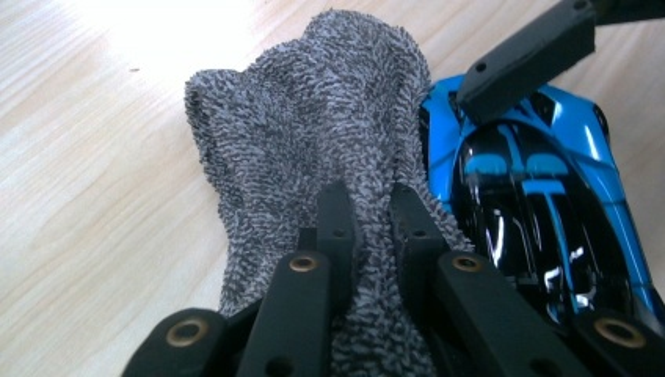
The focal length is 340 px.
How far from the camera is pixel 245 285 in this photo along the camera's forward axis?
0.321 feet

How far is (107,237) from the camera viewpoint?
131mm

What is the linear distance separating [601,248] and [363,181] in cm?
6.8

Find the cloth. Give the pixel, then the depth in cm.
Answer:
[314, 148], 10.1 cm

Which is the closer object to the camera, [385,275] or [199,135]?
[385,275]

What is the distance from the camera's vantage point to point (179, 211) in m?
0.14

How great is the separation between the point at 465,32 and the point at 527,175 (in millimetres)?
97

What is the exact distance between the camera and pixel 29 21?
182mm

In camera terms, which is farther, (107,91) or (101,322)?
(107,91)

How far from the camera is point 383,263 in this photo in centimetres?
8.0

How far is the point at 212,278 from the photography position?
123 mm

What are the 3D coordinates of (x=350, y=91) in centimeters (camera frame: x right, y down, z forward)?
(0.5, -2.7, 9.5)

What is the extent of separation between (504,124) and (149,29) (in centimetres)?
17.7

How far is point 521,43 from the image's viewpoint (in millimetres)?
95

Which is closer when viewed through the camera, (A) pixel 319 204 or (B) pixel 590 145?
(A) pixel 319 204

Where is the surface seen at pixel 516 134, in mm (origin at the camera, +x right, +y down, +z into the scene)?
(64, -18, 116)

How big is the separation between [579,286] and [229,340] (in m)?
0.09

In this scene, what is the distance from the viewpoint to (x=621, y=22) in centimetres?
9.1
